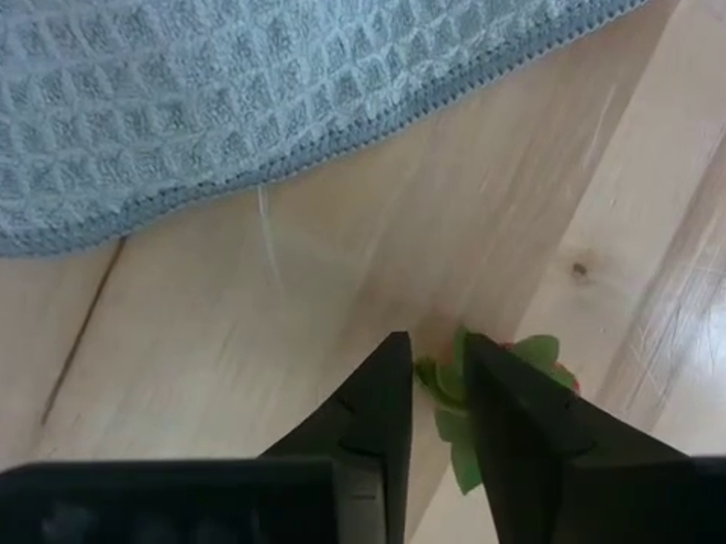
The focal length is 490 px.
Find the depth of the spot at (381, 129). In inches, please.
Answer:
4.3
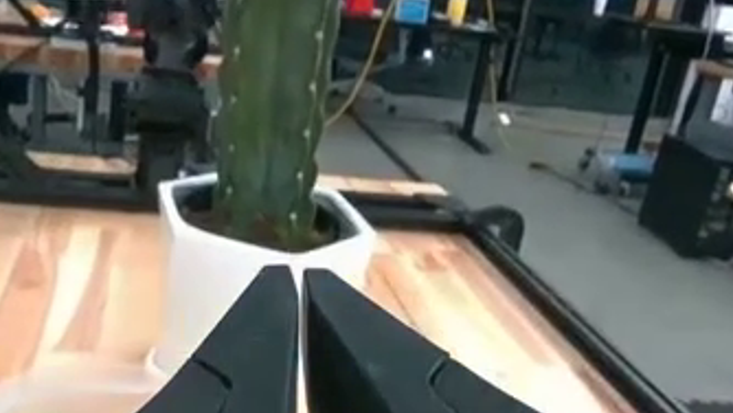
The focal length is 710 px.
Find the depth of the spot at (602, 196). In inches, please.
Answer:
170.4
